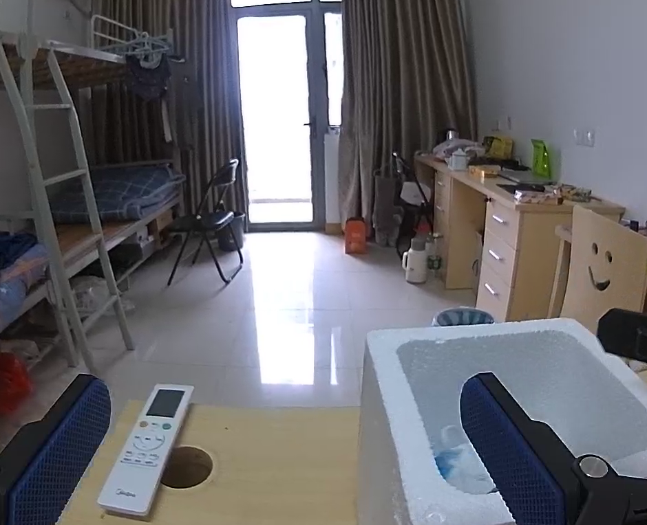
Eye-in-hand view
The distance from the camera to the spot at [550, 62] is 1.97 metres.
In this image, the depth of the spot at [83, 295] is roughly 1.92 metres.
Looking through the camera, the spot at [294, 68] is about 3.38 metres away.
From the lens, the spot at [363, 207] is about 3.45 metres away.
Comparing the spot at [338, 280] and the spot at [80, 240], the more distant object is the spot at [338, 280].
